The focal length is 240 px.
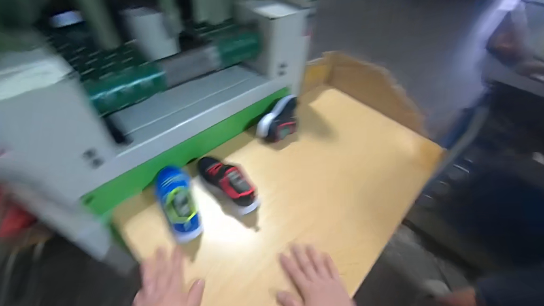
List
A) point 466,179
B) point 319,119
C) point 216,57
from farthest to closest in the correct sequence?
point 466,179, point 319,119, point 216,57

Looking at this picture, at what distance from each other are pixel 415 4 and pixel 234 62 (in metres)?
1.620

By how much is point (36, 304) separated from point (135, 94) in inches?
41.66

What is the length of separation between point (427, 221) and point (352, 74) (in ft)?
2.648

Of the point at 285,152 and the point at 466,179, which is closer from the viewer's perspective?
the point at 285,152

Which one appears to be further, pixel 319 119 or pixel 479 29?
pixel 479 29

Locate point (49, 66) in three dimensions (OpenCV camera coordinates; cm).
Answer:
(-32.4, -12.5, 34.4)

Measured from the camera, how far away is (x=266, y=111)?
2.379ft

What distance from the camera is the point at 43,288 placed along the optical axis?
950mm

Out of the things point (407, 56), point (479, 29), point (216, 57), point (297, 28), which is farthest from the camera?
point (407, 56)

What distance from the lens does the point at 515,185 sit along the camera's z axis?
0.889 metres

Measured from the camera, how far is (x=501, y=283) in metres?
0.879

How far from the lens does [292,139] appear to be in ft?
2.304

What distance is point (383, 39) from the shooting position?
1837 mm

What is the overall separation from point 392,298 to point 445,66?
144.6cm

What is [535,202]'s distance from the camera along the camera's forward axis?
2.727 feet

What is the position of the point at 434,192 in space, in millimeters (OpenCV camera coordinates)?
(765, 188, 1110)

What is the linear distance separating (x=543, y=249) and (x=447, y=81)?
1.164 m

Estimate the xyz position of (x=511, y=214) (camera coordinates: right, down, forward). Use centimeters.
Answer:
(90.8, 23.2, 89.2)

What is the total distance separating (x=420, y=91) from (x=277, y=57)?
5.327ft

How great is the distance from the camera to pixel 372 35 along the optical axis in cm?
186.2

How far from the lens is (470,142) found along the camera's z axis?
0.997 m

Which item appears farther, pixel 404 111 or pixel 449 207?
pixel 449 207
